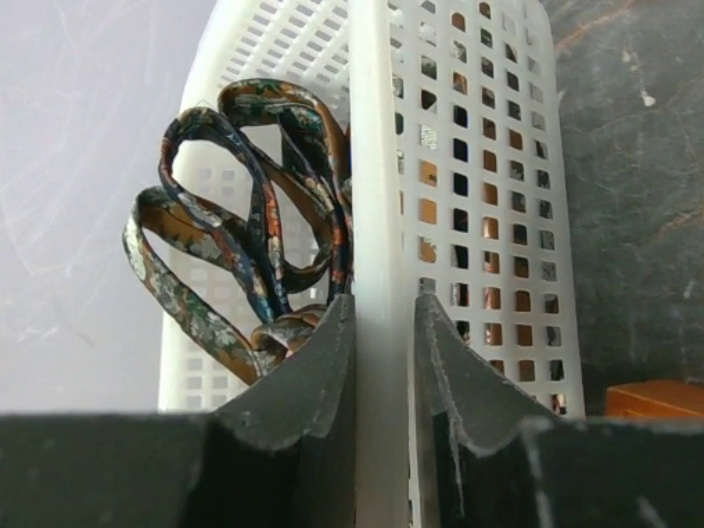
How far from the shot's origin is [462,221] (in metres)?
0.18

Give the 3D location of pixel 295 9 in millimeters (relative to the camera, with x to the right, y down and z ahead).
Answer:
(-23, -105, 244)

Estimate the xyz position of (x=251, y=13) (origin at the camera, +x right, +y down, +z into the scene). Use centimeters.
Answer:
(-4.2, -10.5, 24.9)

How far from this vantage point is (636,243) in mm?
252

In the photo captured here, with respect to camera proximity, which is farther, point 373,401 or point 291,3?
point 291,3

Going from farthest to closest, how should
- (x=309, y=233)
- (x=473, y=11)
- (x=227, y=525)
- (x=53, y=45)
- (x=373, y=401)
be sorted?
(x=53, y=45), (x=309, y=233), (x=473, y=11), (x=373, y=401), (x=227, y=525)

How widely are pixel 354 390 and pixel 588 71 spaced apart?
9.30 inches

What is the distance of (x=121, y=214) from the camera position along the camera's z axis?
1.403 ft

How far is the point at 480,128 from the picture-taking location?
0.19 meters

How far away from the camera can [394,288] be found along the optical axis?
0.13 meters

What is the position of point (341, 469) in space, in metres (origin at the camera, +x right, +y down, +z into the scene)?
(-0.001, 0.027, 0.081)

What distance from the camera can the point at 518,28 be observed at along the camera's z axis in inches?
8.54

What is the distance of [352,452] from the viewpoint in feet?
0.33

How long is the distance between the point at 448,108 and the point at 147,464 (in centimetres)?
16.1

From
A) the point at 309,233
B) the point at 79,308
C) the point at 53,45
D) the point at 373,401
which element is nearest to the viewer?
the point at 373,401

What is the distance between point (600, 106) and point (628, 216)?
0.182 ft

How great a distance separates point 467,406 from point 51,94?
0.40 metres

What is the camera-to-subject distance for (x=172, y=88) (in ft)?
1.43

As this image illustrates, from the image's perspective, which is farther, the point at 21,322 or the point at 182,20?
the point at 182,20

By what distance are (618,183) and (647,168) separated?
0.57 inches

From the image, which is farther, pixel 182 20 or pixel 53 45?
pixel 182 20

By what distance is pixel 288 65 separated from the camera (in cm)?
27.1

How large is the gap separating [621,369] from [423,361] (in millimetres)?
185
